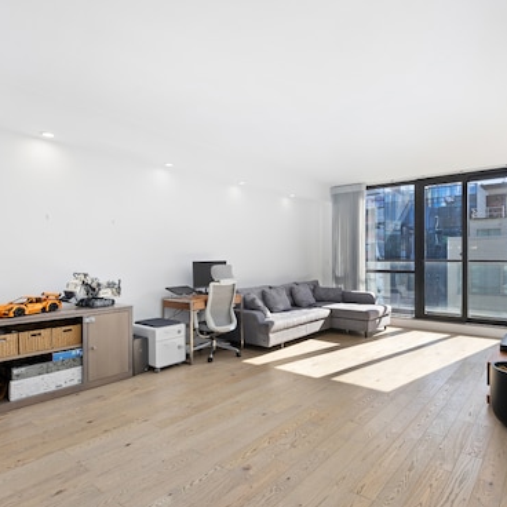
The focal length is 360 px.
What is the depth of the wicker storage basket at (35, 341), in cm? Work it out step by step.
Edges: (18, 343), (52, 339)
Physical span ≈ 30.3 cm
Apparent span = √((52 − 18)² + (343 − 339)²) = 34 px
Distance = focal length × physical span ÷ apparent span = 360 × 30.3 ÷ 34 = 320.8 cm
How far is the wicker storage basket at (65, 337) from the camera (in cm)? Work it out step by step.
Edges: (51, 336), (81, 336)
Physical span ≈ 28.6 cm
Apparent span = 81 − 51 = 30 px
Distance = focal length × physical span ÷ apparent span = 360 × 28.6 ÷ 30 = 343.2 cm
